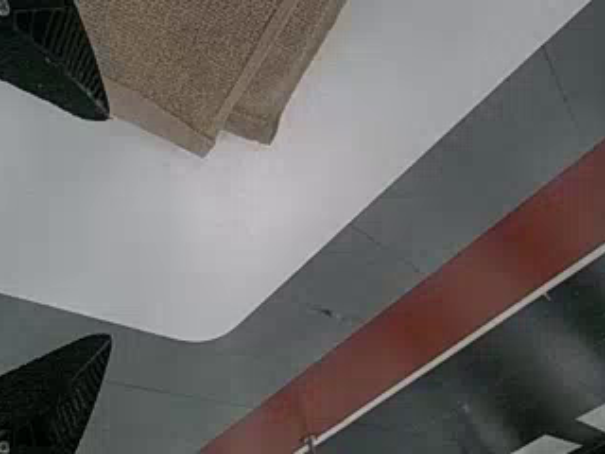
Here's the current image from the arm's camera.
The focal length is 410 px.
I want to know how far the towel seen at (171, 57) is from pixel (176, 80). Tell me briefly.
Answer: approx 0.012 meters
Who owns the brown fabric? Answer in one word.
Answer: Unknown
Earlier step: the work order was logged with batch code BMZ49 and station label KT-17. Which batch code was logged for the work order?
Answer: The batch code logged was BMZ49.
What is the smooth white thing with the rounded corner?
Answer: A white tabletop
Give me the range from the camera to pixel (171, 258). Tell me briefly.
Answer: That's 0.316 meters.
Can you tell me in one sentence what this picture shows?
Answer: A tilted view from a gripper shows brown folded cloth on a white table with a rounded corner, above a grey floor with a red stripe, with dark gripper fingers at the left edge.
